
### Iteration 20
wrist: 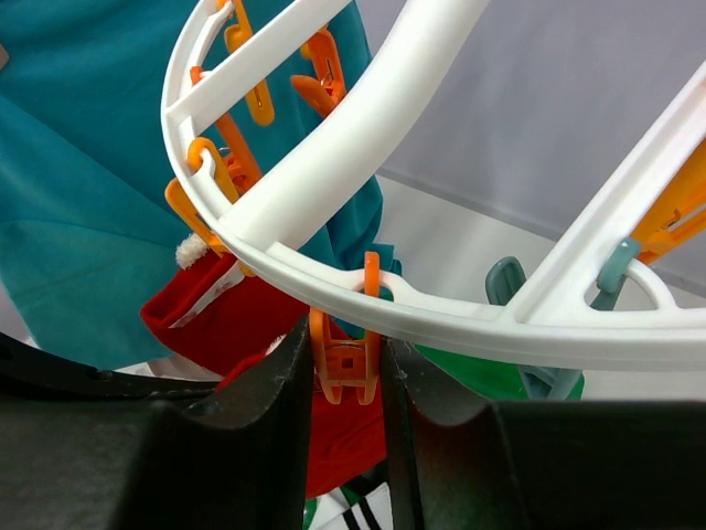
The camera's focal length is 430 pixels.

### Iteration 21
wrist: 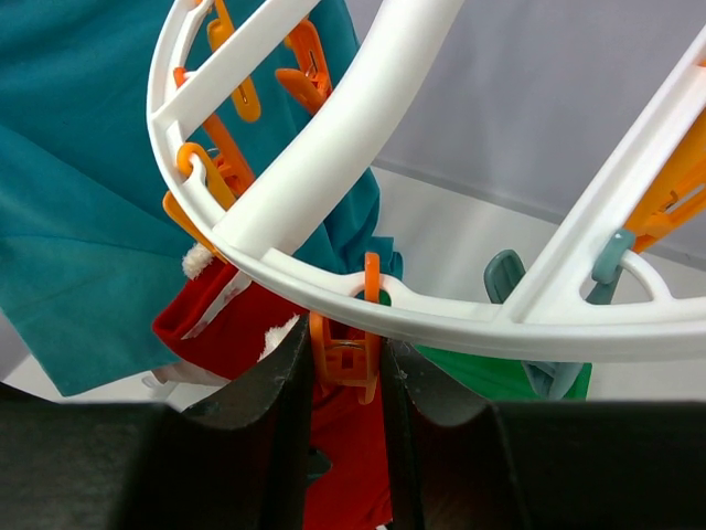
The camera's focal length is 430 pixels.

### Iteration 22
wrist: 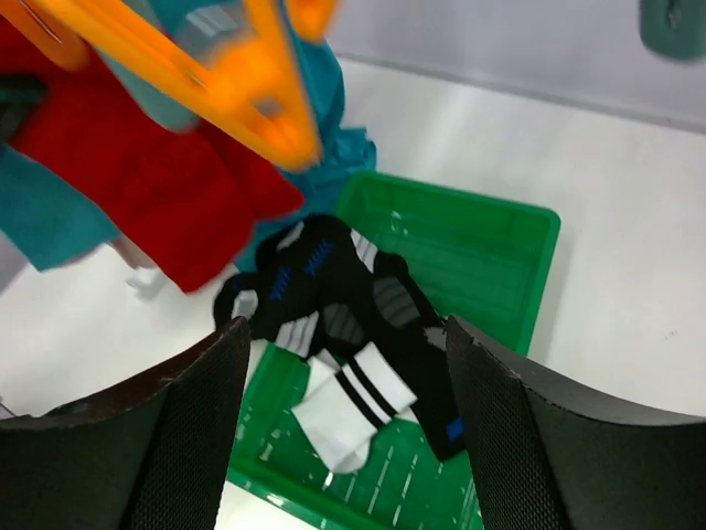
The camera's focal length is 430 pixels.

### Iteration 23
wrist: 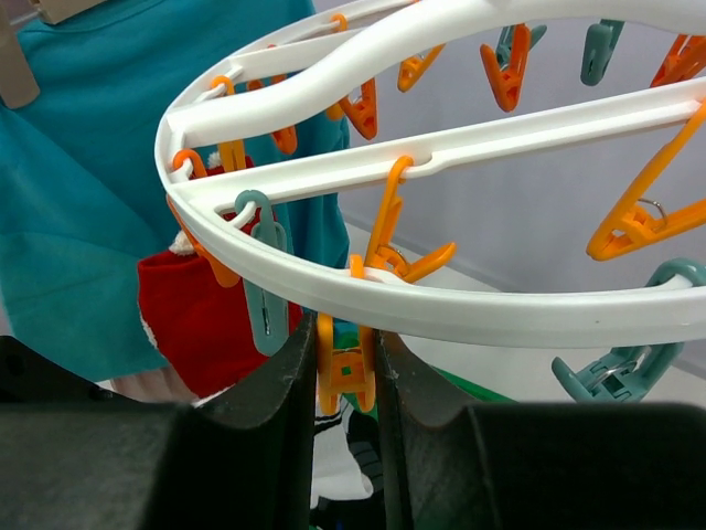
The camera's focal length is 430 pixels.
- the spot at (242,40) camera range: 34.2 cm
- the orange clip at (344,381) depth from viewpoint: 13.6 cm
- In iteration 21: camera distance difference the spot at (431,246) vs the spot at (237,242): 52.8 cm
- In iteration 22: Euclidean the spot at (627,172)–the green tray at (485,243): 20.2 cm
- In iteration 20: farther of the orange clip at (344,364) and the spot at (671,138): The orange clip at (344,364)
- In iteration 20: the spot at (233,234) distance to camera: 12.4 cm
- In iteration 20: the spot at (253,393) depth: 8.3 cm
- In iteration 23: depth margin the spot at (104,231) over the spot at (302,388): 17.6 cm
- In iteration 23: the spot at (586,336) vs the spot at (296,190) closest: The spot at (586,336)
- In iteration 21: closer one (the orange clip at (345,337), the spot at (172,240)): The orange clip at (345,337)
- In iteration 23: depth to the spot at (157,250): 31.6 cm
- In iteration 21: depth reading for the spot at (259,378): 9.2 cm
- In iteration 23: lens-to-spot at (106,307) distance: 30.4 cm
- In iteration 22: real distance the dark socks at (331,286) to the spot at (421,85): 39.0 cm
